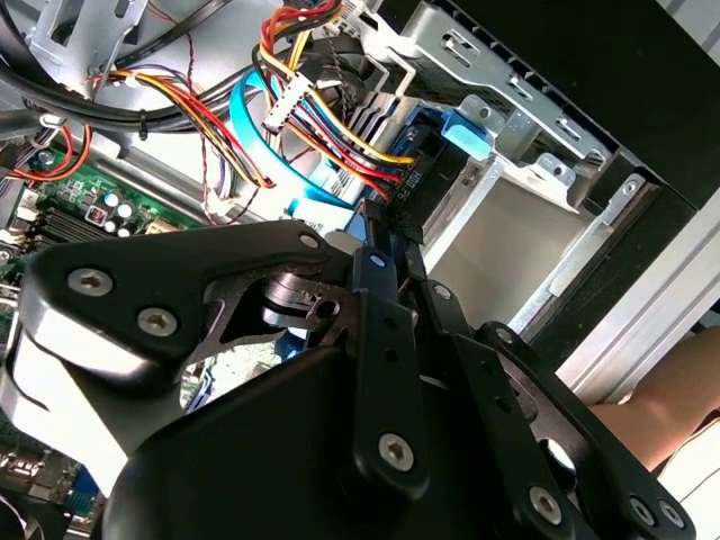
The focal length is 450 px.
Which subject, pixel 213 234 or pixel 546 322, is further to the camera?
pixel 546 322

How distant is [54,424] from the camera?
0.073m

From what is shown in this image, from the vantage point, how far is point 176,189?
296 mm

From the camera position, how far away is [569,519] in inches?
2.61

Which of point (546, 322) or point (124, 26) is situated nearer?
point (546, 322)

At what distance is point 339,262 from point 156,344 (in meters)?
0.061

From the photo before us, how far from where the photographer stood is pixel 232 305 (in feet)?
0.316

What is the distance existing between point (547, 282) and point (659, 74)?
0.249 feet

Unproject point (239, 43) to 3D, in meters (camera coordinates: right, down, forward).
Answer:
(-0.072, -0.136, 0.268)

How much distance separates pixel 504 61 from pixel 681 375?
46.5cm

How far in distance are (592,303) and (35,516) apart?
37.1 cm

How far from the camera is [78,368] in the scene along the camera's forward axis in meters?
0.067

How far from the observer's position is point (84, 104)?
0.674ft

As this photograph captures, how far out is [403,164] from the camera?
0.156 metres

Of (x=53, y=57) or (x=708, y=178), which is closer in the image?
(x=708, y=178)

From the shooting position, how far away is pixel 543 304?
17.1cm

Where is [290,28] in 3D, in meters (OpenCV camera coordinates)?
(-0.024, -0.085, 0.157)
